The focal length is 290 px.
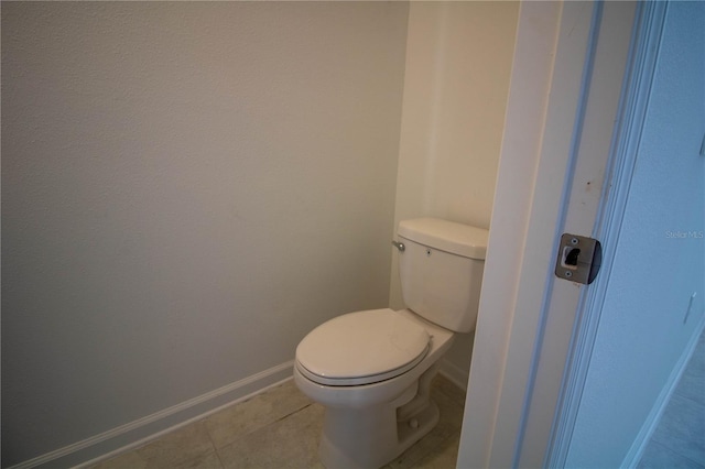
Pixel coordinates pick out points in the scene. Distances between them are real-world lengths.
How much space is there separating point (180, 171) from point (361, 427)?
3.33ft

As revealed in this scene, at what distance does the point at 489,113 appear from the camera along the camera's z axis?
42.8 inches

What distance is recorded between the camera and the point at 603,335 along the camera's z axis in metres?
0.42

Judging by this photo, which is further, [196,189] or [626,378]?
[196,189]

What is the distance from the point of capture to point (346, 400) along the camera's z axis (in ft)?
2.71

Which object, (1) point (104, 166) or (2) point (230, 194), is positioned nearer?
(1) point (104, 166)

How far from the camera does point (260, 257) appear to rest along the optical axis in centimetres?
118

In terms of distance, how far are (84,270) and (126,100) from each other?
514mm

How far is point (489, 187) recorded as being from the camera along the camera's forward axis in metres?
1.12

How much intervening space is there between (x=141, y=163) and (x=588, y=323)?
1.12m

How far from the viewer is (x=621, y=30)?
28 centimetres

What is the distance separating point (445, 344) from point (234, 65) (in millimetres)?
1192

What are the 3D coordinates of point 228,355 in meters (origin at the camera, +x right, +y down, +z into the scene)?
(-0.50, 0.49, 1.19)

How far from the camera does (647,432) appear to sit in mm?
1052

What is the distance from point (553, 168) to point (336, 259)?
1.10 m

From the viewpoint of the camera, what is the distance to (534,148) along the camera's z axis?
1.14ft

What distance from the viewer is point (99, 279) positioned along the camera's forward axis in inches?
35.5

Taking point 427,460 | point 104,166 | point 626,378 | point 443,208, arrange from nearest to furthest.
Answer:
point 626,378 < point 104,166 < point 427,460 < point 443,208

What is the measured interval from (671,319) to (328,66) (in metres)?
1.42

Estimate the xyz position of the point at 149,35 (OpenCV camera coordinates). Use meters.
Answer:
(-0.58, -0.57, 0.84)

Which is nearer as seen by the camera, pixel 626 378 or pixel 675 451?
pixel 626 378

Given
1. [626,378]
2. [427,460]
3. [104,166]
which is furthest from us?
[427,460]

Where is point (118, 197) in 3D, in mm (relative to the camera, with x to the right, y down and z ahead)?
(-703, -111, 885)
